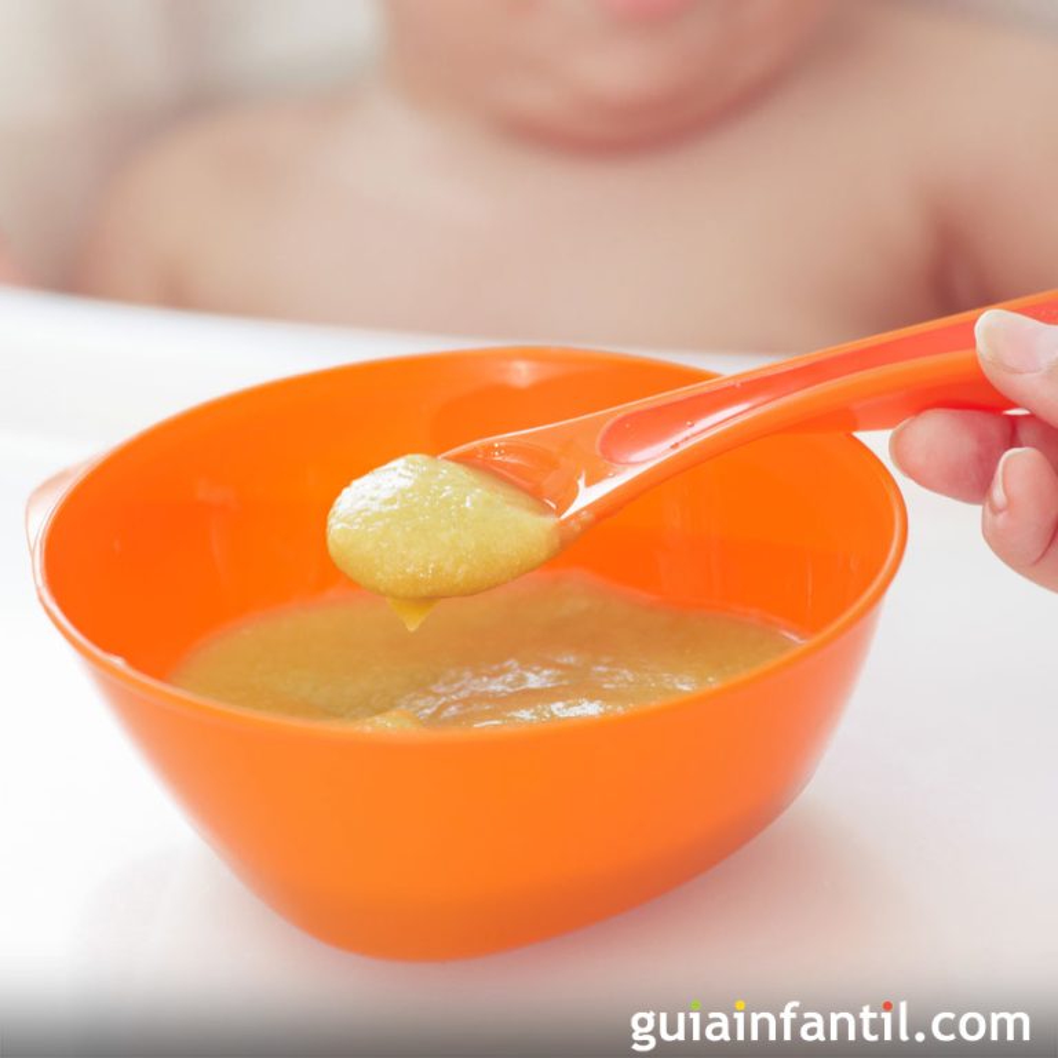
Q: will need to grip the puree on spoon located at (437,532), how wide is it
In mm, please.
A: 26 mm
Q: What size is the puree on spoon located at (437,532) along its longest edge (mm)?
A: 38 mm
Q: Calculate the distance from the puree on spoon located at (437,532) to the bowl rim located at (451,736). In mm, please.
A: 74 mm
